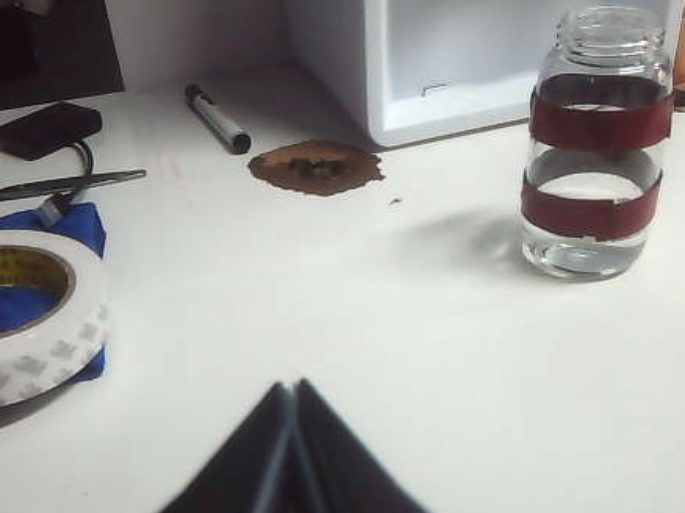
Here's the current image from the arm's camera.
Need to know how long the bottle @ column 599, row 113 is before moving on.
Options: 0.138m | 0.271m
=> 0.138m
Nearer to camera: the bottle @ column 599, row 113, or the marker @ column 229, row 132?
Options: the marker | the bottle
=> the bottle
distance from the marker @ column 229, row 132 to the bottle @ column 599, row 113?
Options: 0.674m | 0.067m | 0.144m | 0.312m
=> 0.312m
